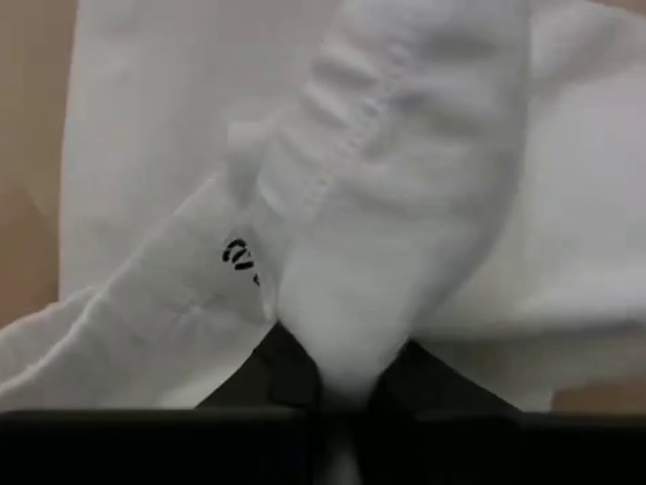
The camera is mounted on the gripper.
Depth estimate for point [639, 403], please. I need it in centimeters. 11.8
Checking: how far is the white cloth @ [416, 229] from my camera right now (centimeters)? 9.3
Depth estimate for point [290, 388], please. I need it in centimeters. 6.2
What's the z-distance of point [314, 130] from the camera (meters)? 0.100
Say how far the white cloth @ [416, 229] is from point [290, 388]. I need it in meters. 0.046
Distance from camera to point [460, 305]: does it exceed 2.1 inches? yep
